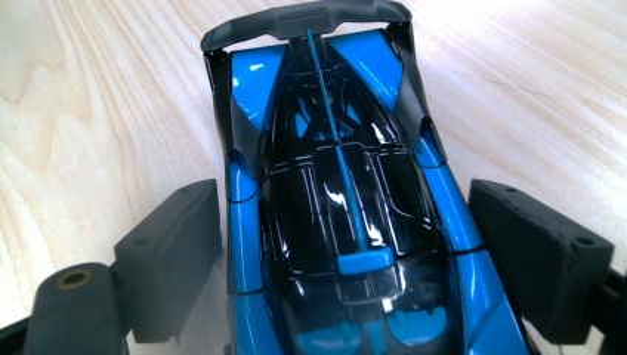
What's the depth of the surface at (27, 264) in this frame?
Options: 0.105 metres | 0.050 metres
0.105 metres
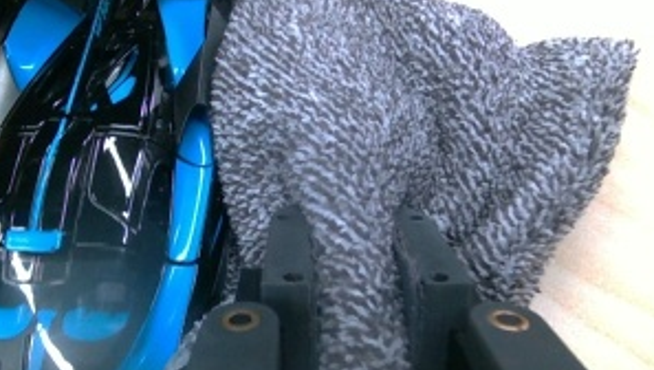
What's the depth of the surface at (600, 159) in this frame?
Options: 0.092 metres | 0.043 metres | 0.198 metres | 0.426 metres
0.092 metres
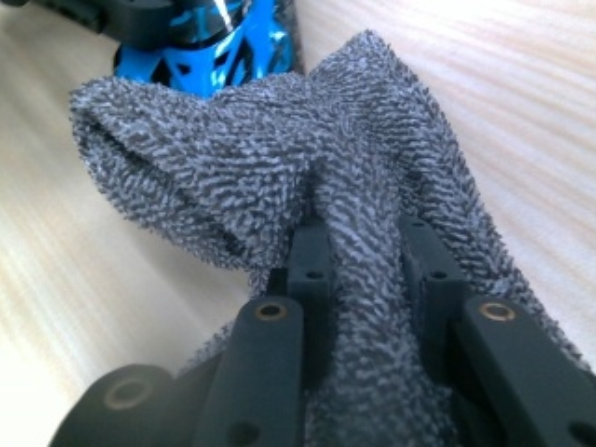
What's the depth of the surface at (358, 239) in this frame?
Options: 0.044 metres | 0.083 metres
0.083 metres
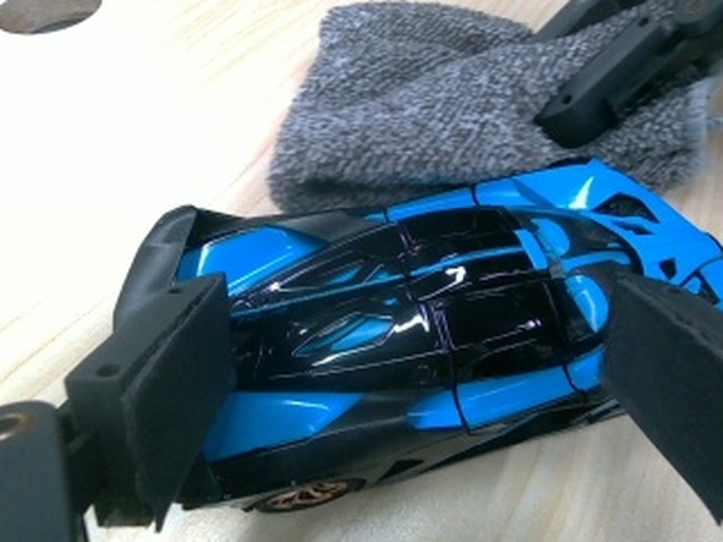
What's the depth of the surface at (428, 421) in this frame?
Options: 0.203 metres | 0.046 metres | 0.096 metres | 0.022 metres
0.096 metres
